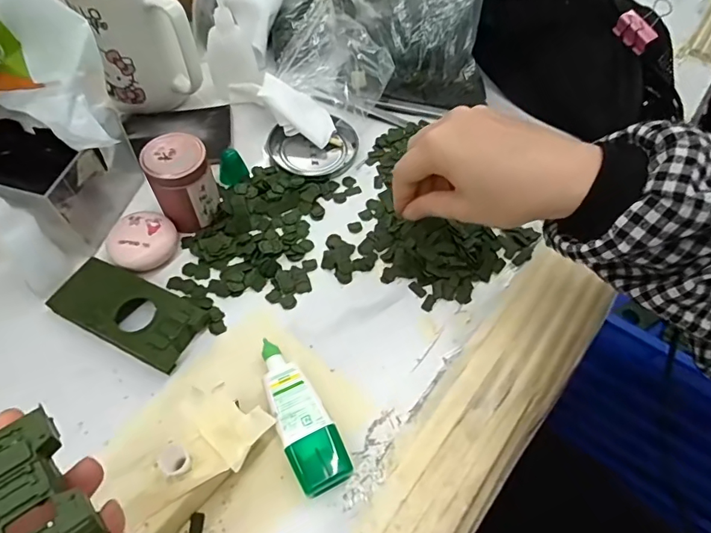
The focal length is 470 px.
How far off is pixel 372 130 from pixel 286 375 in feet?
0.825

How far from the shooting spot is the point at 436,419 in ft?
0.975

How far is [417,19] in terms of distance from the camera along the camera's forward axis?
0.418 meters

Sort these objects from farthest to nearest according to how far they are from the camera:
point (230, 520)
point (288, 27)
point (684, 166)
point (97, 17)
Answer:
point (288, 27) → point (97, 17) → point (230, 520) → point (684, 166)

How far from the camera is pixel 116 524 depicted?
0.534 feet

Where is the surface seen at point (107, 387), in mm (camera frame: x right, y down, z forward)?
(-160, 78, 302)

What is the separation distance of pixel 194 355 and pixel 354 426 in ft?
0.384

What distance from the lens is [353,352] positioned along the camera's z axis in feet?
1.059

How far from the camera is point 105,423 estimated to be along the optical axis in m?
0.290

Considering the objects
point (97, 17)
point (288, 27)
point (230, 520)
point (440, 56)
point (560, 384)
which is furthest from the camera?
point (288, 27)

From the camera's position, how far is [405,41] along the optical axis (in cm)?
42.2

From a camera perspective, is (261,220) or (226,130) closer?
(261,220)

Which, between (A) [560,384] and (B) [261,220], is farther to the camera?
(B) [261,220]

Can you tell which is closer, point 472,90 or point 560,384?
point 560,384

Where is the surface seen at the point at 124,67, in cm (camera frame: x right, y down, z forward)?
(-19.4, -16.8, 39.3)

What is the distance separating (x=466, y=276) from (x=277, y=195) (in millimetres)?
164

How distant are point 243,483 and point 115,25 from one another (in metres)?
0.351

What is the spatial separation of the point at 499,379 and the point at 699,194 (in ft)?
0.510

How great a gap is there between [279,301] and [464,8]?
1.011ft

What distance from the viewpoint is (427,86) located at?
441 mm

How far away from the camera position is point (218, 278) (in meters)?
0.349

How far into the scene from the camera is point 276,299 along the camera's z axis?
340 millimetres

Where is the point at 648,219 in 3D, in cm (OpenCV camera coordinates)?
(14.5, -2.3, 23.1)
